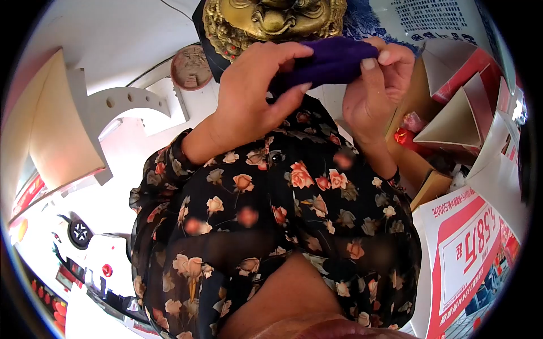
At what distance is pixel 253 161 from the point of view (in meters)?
0.210

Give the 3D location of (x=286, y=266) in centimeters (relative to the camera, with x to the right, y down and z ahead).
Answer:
(1.9, 9.6, 14.2)

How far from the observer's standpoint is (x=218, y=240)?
0.158 meters

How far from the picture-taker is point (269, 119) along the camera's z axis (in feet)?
0.566

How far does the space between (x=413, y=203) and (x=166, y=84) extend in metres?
1.655

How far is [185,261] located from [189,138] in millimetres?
156

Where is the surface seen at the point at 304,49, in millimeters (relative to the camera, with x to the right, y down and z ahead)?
(33, -98, 122)

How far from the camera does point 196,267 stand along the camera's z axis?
0.146 meters

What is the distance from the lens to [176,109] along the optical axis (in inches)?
48.26

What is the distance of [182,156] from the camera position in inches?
8.60

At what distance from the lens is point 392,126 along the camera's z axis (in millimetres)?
667

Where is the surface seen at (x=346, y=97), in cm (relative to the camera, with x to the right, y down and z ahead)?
(10.4, -8.6, 19.6)

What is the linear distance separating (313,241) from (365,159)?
5.62 inches

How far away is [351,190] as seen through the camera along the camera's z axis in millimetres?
181

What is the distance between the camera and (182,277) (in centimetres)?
13.9
